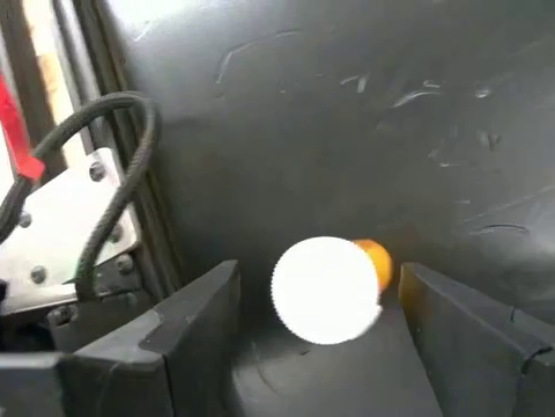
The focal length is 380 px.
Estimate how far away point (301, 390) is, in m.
0.159
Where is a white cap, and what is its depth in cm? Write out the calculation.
Position in the image: (325, 291)
Opposite edges: (272, 298), (377, 282)
Span in the image = sqrt((377 - 272)^2 + (298 - 282)^2) = 106 px
True span ≈ 3.0 cm
Distance from the camera = focal length * true span / span in the image = 380 * 3.0 / 106 = 10.8 cm
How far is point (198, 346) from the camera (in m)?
0.072
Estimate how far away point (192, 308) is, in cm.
7.5
